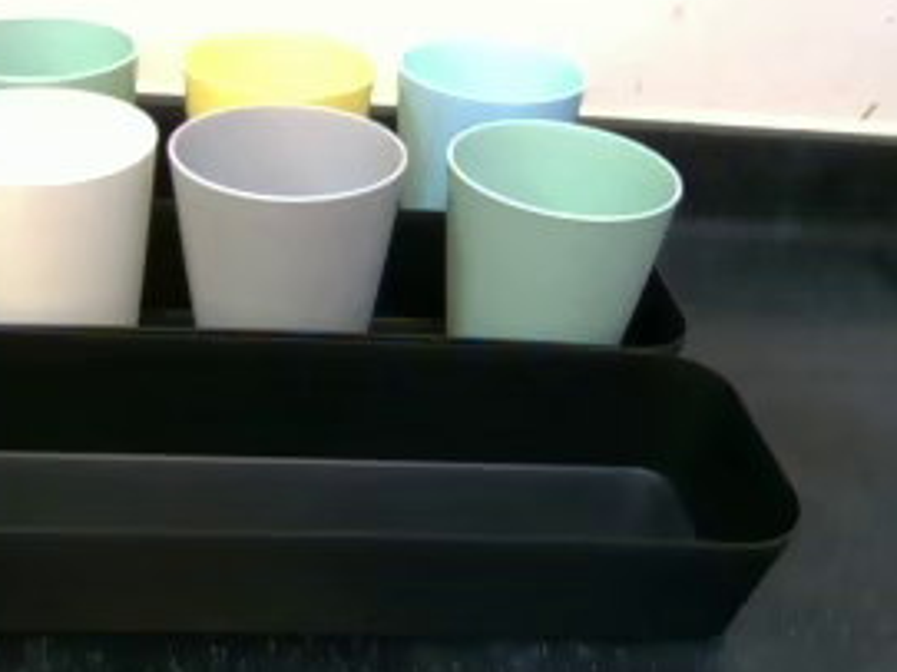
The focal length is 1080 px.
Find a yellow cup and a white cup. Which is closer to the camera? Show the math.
Yellow cup: pixel (335, 77), depth ~ 45.7 cm
White cup: pixel (51, 230), depth ~ 33.0 cm
Compare the depths: 33.0 < 45.7
Answer: white cup
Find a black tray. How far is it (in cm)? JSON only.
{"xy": [51, 478], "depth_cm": 33.9}
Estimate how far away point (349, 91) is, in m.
0.426
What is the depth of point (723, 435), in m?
0.334
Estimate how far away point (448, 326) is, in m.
0.399
